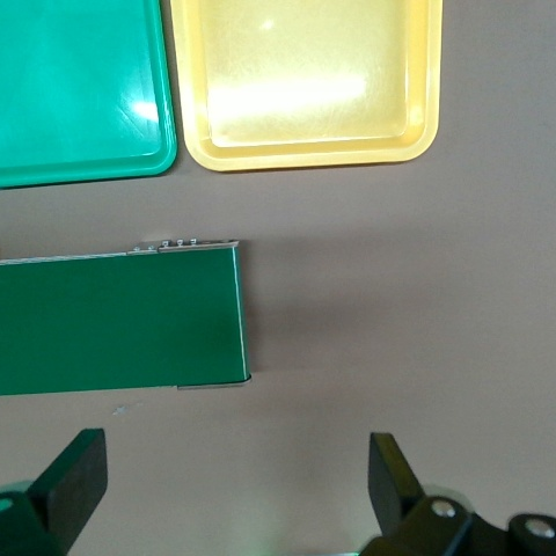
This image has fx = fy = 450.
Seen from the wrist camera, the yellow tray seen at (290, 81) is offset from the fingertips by 3cm to the right.
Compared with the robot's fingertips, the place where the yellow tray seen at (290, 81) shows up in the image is higher.
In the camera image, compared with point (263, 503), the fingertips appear higher.
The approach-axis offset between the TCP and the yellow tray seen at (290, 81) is 34cm.
